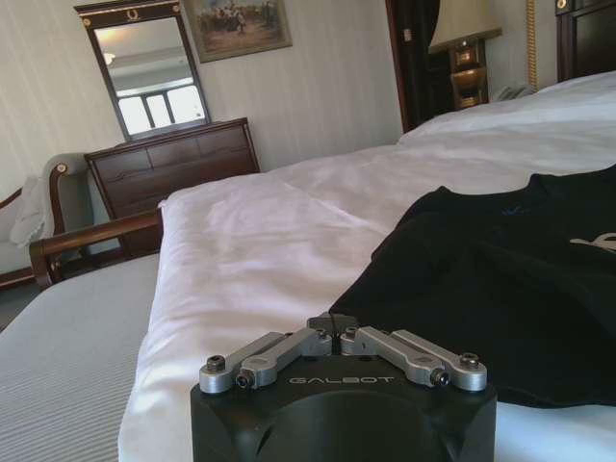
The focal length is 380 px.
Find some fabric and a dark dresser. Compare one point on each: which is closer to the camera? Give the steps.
Fabric: pixel (262, 249), depth ≈ 55.6 cm
Dark dresser: pixel (138, 173), depth ≈ 269.0 cm
Compare the depths: 55.6 < 269.0
Answer: fabric
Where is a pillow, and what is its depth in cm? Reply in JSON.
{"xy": [29, 223], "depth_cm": 252.3}
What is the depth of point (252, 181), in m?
1.176
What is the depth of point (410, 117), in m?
3.611
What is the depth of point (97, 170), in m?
2.614
